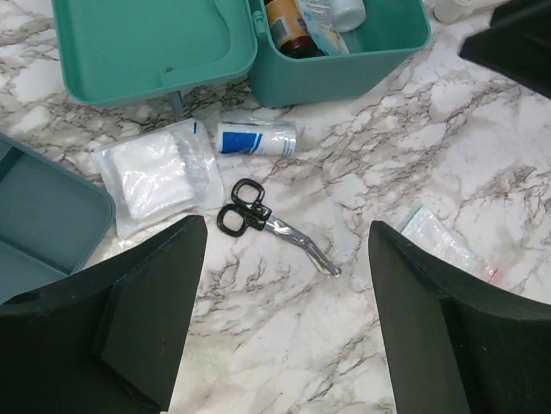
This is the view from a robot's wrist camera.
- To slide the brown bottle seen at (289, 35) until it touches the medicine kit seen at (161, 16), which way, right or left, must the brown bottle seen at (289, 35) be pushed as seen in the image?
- left
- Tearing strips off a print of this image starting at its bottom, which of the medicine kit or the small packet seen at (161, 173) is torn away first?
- the small packet
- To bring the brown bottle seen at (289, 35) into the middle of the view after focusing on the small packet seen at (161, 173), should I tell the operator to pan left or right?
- right
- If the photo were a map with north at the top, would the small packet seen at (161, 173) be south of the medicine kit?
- yes
